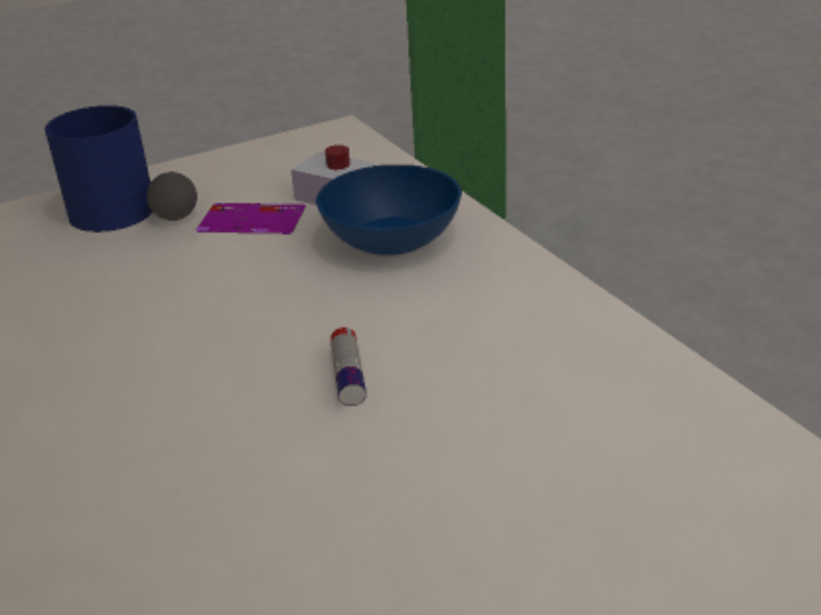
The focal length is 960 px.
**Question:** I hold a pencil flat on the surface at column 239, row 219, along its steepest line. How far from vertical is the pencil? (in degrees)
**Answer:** 90°

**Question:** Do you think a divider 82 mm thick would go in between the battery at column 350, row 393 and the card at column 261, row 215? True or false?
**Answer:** true

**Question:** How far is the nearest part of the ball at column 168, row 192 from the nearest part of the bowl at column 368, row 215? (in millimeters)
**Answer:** 121 mm

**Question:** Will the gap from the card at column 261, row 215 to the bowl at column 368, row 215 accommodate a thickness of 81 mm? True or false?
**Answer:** false

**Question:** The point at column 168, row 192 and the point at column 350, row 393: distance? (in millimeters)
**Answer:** 308 mm

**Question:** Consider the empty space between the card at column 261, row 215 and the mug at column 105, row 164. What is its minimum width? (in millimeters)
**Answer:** 51 mm

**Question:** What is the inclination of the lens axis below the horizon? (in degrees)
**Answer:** 33°

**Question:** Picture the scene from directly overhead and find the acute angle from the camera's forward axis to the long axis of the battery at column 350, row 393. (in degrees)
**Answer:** 7°

